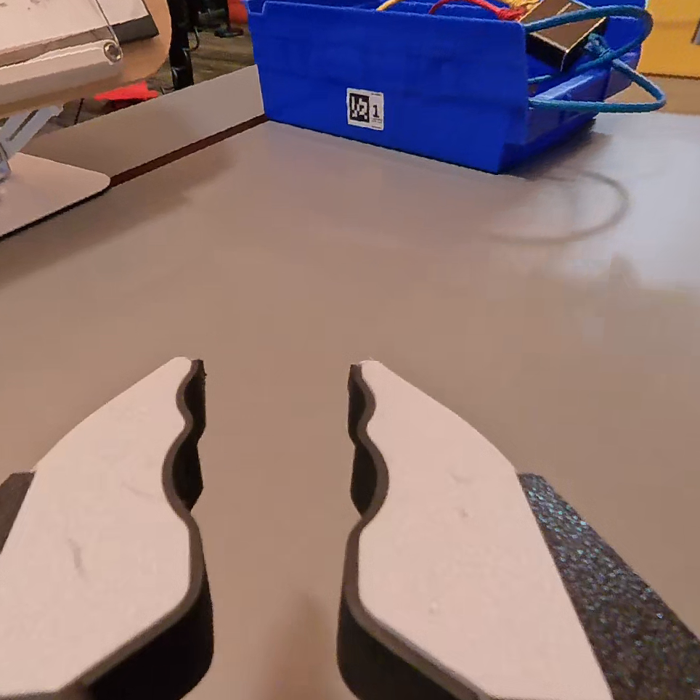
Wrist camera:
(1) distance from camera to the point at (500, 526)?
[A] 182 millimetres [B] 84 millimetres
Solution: [B] 84 millimetres
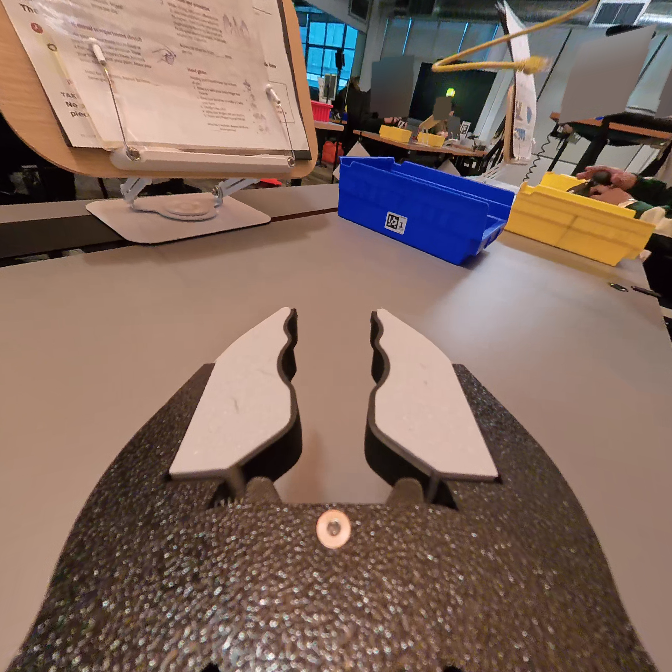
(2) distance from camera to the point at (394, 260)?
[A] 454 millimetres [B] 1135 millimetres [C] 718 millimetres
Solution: [A] 454 millimetres
